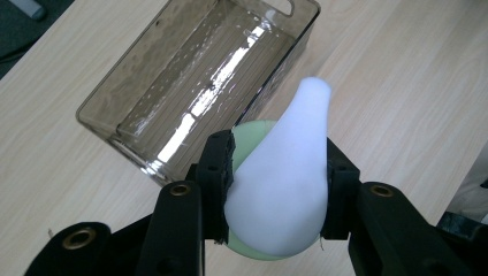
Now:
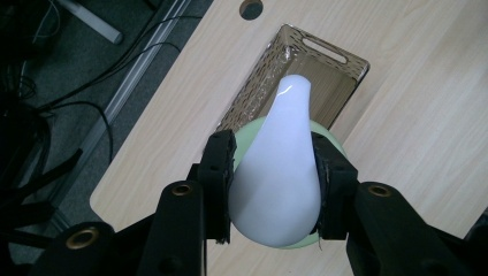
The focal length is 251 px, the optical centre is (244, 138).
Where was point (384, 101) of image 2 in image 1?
[336, 71]
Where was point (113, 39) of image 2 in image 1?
[31, 14]
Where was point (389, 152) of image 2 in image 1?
[340, 132]
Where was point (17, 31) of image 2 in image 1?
out of view
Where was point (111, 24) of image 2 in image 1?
out of view
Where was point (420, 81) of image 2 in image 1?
[376, 50]
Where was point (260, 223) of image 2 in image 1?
moved
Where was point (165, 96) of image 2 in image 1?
[51, 47]
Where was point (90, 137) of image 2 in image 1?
out of view
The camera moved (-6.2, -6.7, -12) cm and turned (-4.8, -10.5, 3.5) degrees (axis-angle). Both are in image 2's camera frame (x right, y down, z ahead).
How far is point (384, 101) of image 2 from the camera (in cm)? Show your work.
Match in image 1: (336, 71)
Lens distortion: small
With the camera's turn undone = (336, 71) rotated by (4.8, 10.5, -3.5) degrees = (391, 33)
Shift in y = 33 - 101 = -68 px
Pixels from centre = 33 - 138 = -105 px
Depth = (focal length * move down - pixels from centre * move ahead) / shift = (251 * (-6.7) - (-105) * (-12)) / (-68) = (-1681.7 - 1260) / (-68) = -2941.7 / (-68) = 43.3 cm
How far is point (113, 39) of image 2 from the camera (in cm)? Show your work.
Match in image 1: (31, 14)
Lens distortion: small
With the camera's turn undone = (31, 14) rotated by (4.8, 10.5, -3.5) degrees = (87, 16)
Shift in x = 87 - 113 = -26 px
Pixels from centre = 87 - 244 = -157 px
Depth = (focal length * move right - pixels from centre * move ahead) / shift = (251 * (-6.2) - (-157) * (-12)) / (-26) = (-1556.2 - 1884) / (-26) = -3440.2 / (-26) = 132.3 cm
